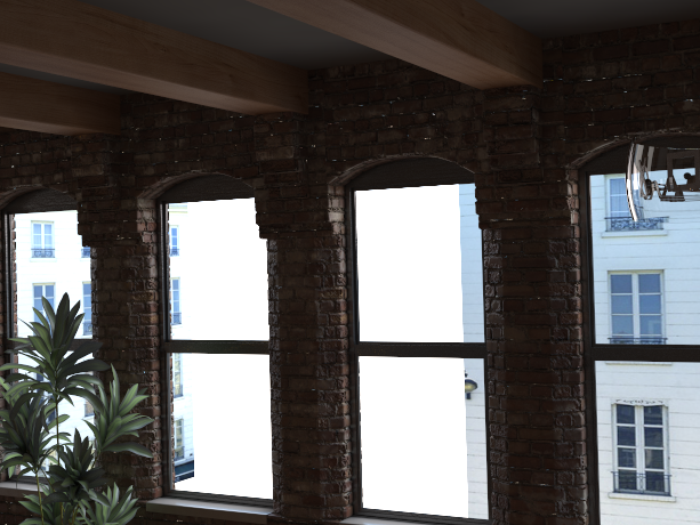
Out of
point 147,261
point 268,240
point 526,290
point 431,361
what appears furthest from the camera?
point 147,261

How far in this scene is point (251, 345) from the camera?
6.53 meters

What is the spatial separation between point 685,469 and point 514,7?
2.53 metres

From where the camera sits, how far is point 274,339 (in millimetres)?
6301

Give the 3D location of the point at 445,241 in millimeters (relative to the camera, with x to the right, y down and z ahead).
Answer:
(562, -124, 5898)

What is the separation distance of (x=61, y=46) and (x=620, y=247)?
9.85ft

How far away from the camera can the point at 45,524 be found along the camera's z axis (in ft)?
21.7

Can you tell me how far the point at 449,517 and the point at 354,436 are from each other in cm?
75

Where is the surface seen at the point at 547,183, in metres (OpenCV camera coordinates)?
(1.05, -0.42, 5.35)

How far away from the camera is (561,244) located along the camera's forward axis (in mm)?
5393

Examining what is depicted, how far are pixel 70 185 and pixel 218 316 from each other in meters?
1.42

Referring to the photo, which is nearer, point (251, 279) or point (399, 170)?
point (399, 170)

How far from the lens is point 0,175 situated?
7342mm

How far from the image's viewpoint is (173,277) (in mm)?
6889

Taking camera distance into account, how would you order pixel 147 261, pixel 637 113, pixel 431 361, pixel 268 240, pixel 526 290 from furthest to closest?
pixel 147 261
pixel 268 240
pixel 431 361
pixel 526 290
pixel 637 113

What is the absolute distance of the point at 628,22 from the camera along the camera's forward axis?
5006 millimetres

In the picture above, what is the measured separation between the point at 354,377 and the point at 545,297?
1368 mm

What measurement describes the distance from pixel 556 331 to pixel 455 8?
1.92m

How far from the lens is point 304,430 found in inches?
242

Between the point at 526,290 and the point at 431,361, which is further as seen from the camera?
the point at 431,361

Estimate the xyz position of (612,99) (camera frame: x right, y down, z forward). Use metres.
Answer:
(1.36, -0.84, 5.17)

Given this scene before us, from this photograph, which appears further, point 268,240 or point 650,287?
point 268,240

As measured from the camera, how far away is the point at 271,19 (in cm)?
483
